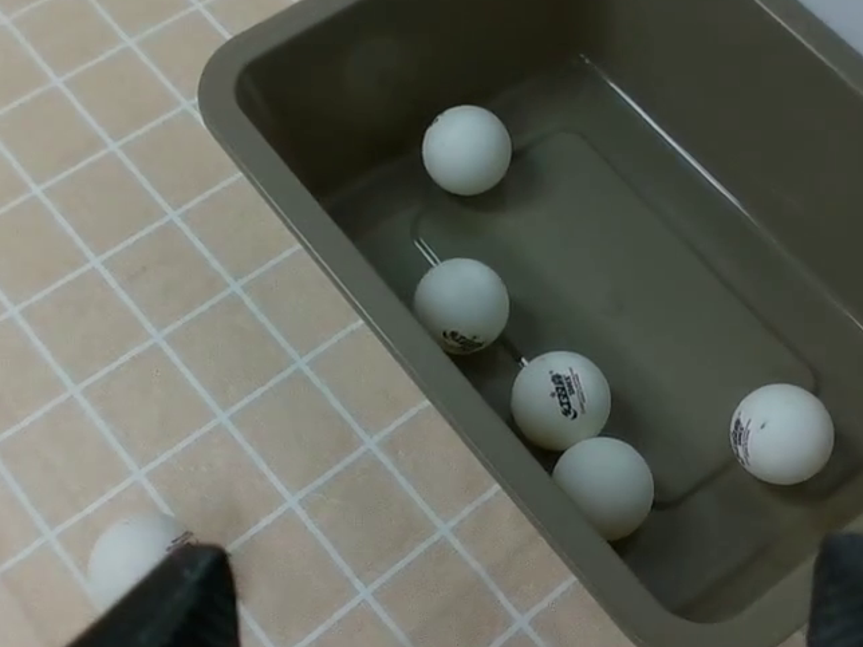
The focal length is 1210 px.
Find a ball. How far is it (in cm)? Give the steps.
Pixel: (779, 426)
Endpoints: (745, 397), (819, 471)
Size in pixels = √((819 − 745)² + (471 − 397)²) = 105 px
Actual size ≈ 4.0 cm
Distance from the camera = focal length × actual size / size in pixels = 1210 × 4.0 / 105 = 46.1 cm
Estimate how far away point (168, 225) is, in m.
0.54
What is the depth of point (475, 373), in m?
0.51
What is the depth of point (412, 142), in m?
0.57
